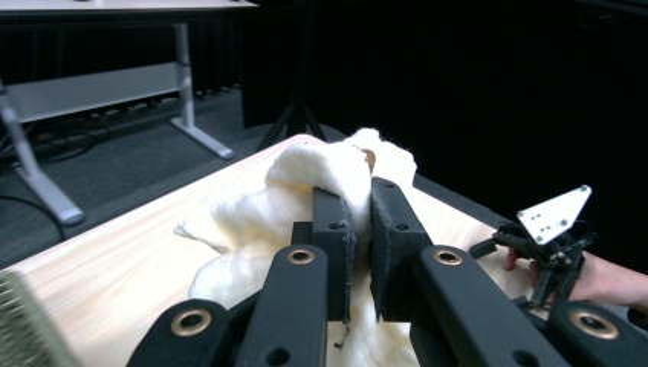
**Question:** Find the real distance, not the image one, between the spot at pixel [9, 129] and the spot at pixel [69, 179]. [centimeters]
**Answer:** ~28.0 centimeters.

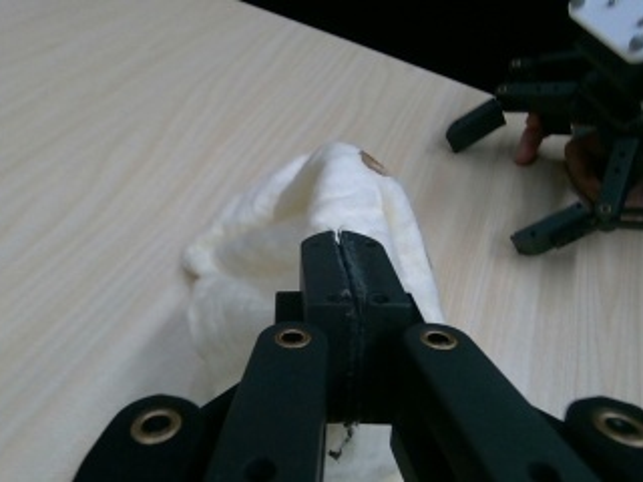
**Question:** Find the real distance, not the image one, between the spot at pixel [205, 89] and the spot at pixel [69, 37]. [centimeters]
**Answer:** ~12.4 centimeters.

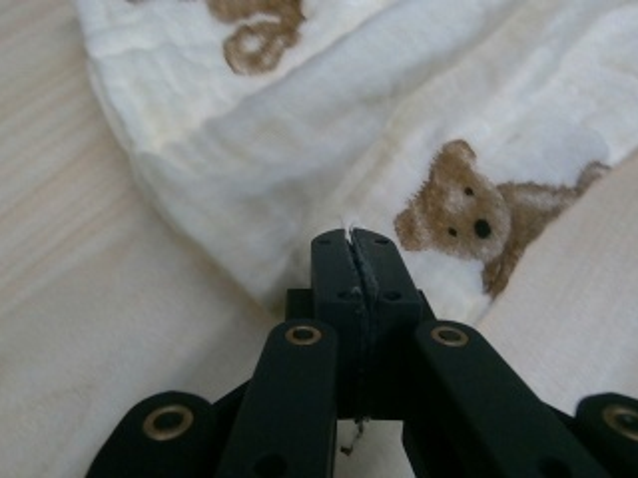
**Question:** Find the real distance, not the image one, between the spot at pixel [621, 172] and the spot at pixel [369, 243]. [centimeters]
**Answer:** ~9.3 centimeters.

